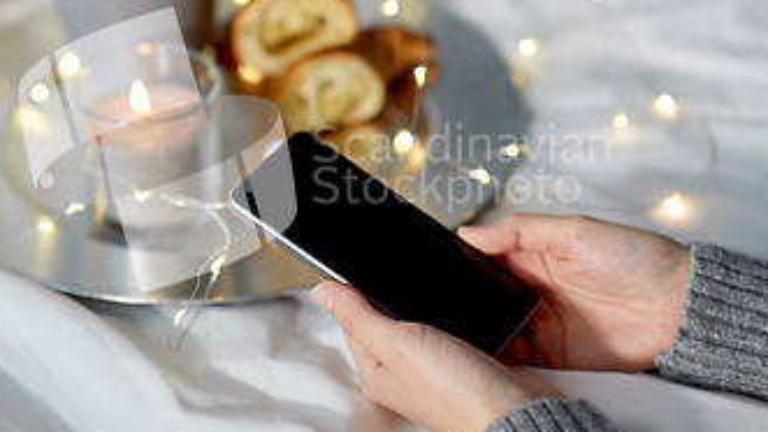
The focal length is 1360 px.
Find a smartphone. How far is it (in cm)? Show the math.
Location: (381, 245)
Edges: (254, 170), (520, 326)
Size in pixels = sqrt((520 - 254)^2 + (326 - 170)^2) = 308 px
True size ≈ 13.6 cm
Depth = focal length * true size / size in pixels = 1360 * 13.6 / 308 = 60.1 cm
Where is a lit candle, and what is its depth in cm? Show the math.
Location: (149, 152)
Edges: (147, 238), (154, 82)
Size in pixels = sqrt((154 - 147)^2 + (238 - 82)^2) = 156 px
True size ≈ 7.2 cm
Depth = focal length * true size / size in pixels = 1360 * 7.2 / 156 = 62.8 cm
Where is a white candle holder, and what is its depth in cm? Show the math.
Location: (151, 138)
Edges: (145, 45), (158, 247)
Size in pixels = sqrt((158 - 145)^2 + (247 - 45)^2) = 202 px
True size ≈ 9.5 cm
Depth = focal length * true size / size in pixels = 1360 * 9.5 / 202 = 64.0 cm
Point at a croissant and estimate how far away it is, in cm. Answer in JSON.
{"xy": [291, 24], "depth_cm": 70.7}
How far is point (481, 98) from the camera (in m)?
0.713
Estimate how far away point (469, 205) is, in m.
0.649
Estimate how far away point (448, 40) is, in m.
0.749
